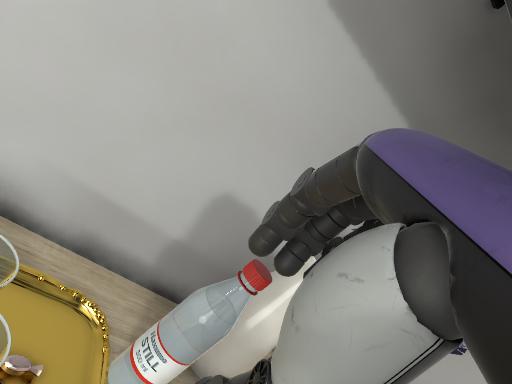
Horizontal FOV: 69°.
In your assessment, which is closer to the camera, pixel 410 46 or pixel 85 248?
pixel 410 46

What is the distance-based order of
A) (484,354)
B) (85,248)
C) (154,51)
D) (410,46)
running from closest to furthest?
(484,354) < (154,51) < (410,46) < (85,248)

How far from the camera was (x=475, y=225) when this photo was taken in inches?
4.23

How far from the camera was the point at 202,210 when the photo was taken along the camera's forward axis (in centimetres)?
57.9

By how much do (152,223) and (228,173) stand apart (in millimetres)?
140

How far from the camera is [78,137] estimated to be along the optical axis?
0.47 meters

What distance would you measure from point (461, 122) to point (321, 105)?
0.25m

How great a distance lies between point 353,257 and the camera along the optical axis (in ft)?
0.43

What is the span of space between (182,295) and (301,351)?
0.57 m

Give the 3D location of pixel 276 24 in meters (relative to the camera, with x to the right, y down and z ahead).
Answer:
(0.025, -0.204, 0.456)

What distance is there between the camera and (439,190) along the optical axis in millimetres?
129

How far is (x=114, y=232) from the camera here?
22.14 inches

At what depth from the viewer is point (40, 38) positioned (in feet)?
1.33

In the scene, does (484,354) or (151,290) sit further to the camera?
(151,290)

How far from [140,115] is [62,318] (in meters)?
0.26

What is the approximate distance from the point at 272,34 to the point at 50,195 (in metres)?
0.36

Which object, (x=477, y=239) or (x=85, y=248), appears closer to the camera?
(x=477, y=239)

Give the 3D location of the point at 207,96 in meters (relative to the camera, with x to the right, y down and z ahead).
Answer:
(-0.063, -0.123, 0.484)

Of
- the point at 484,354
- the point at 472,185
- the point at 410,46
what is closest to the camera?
the point at 484,354

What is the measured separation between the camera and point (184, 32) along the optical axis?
436 millimetres

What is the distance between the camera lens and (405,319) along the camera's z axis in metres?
0.12

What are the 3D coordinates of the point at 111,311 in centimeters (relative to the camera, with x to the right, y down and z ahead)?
(-20.0, 16.5, 51.8)

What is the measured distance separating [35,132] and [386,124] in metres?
0.48
